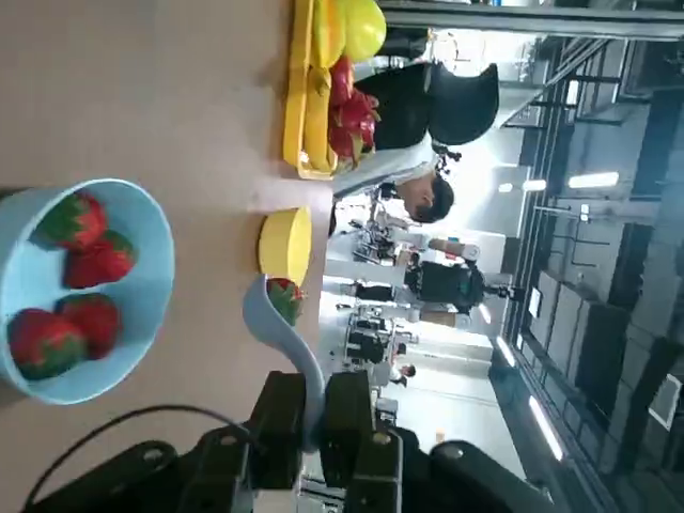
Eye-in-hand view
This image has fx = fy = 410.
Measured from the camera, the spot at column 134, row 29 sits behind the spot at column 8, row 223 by 10.2 cm.
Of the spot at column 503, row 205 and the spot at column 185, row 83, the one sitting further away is the spot at column 503, row 205.
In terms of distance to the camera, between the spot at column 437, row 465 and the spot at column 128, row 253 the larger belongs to the spot at column 128, row 253.
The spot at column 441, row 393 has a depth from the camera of 629.5 cm.
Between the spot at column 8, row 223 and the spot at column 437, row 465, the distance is 19.8 cm.
